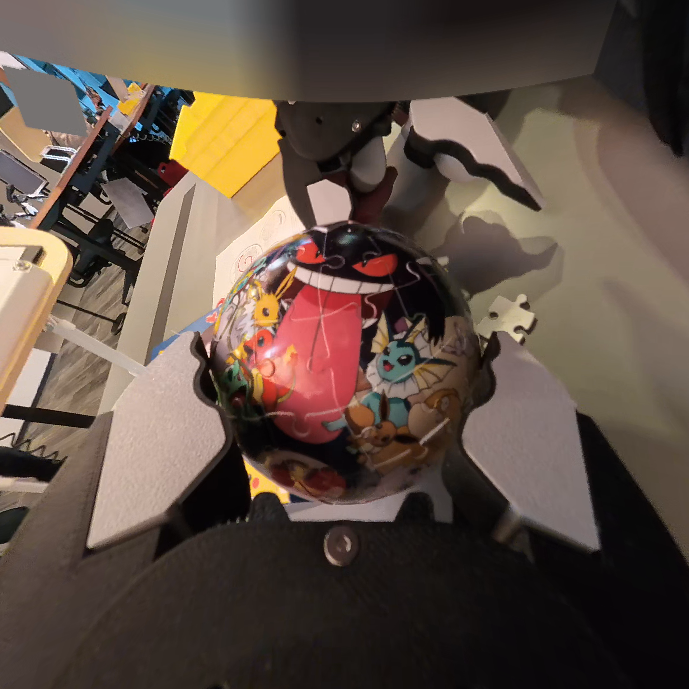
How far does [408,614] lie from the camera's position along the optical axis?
0.042 m

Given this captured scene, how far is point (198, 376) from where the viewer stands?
0.092 meters

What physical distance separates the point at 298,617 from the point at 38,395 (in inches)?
198.87

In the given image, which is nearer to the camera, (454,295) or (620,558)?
(620,558)

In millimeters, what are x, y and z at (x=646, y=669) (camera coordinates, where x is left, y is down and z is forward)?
(-42, 45, 40)

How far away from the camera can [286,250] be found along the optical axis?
0.352 ft

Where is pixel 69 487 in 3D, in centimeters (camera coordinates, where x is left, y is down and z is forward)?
(5.8, 3.0, 6.2)

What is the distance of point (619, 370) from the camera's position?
0.143m

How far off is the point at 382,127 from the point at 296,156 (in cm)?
5.5

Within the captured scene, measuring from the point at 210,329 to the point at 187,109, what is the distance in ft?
1.759

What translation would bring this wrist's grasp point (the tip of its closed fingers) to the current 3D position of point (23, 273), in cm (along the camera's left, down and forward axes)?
(27.7, -5.1, 10.7)

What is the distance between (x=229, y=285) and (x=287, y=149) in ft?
0.850

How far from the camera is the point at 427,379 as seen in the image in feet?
0.305

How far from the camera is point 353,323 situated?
8.9 centimetres

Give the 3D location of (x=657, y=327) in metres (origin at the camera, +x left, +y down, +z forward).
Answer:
(-0.153, -0.008, 0.141)

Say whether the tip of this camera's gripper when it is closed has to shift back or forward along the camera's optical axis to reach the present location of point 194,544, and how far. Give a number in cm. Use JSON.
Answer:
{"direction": "back", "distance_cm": 9.3}

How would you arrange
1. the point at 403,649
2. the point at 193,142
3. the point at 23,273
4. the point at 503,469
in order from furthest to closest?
the point at 193,142, the point at 23,273, the point at 503,469, the point at 403,649

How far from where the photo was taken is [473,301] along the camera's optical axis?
199mm

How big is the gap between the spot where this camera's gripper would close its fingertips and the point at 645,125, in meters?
0.226

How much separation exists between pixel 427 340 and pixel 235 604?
0.077 meters

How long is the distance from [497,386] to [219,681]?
86 mm

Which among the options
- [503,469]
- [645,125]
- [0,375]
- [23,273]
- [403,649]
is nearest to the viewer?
[403,649]

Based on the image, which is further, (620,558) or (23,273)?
(23,273)

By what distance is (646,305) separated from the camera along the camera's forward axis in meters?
0.147

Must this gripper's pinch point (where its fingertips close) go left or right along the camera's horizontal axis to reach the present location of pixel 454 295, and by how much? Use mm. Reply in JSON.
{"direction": "right", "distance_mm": 40}

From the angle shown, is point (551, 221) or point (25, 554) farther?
point (551, 221)

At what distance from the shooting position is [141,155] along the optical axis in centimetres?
287.2
